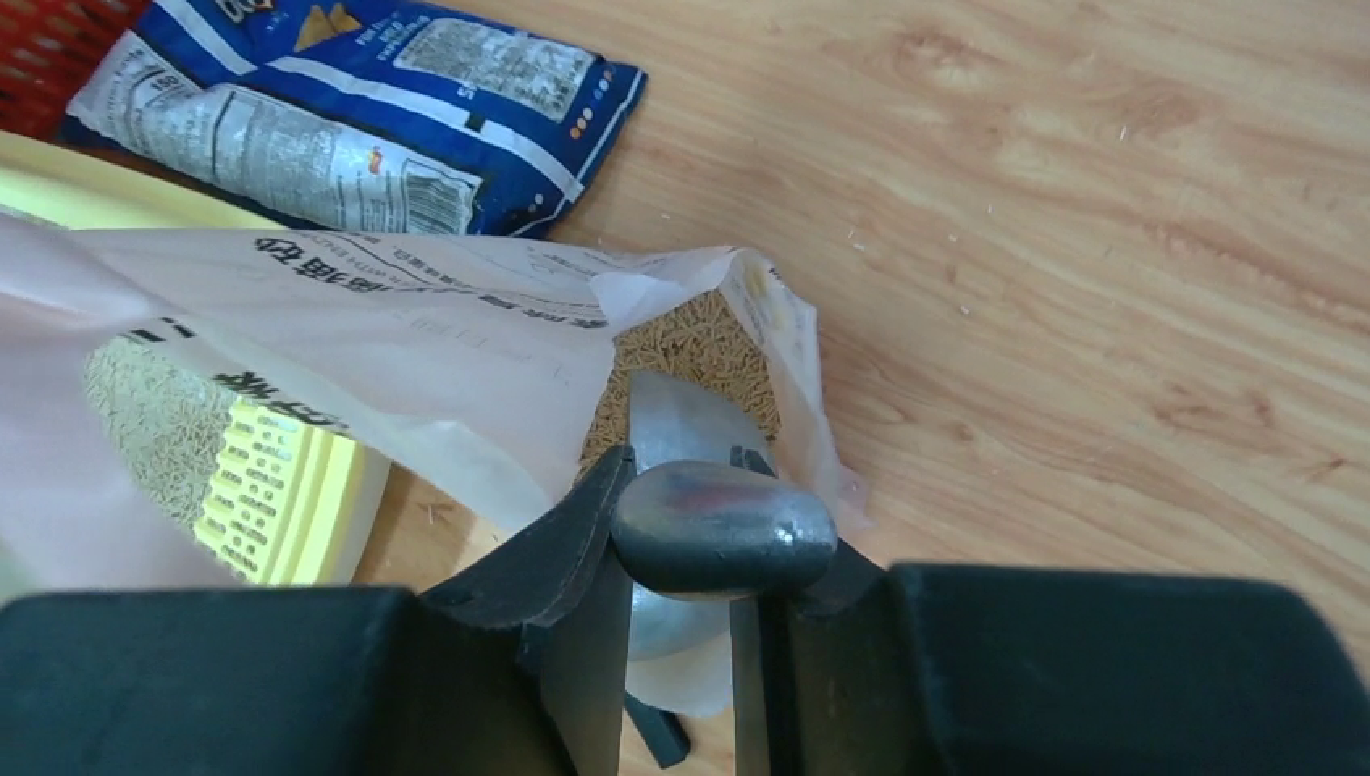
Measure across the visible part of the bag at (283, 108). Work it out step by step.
Real size ≈ 29.2 cm
Edge pixels: (79, 93), (617, 133)
Apparent size = √((617 − 79)² + (133 − 93)²) = 539 px
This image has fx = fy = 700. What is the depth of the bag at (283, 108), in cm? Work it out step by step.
Distance from the camera = focal length × real size / apparent size = 700 × 29.2 / 539 = 37.9 cm
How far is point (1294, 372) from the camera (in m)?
0.336
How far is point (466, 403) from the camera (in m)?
0.160
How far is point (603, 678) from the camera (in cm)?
10.2
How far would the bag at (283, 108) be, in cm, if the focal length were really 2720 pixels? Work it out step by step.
Distance from the camera = focal length × real size / apparent size = 2720 × 29.2 / 539 = 147.4 cm
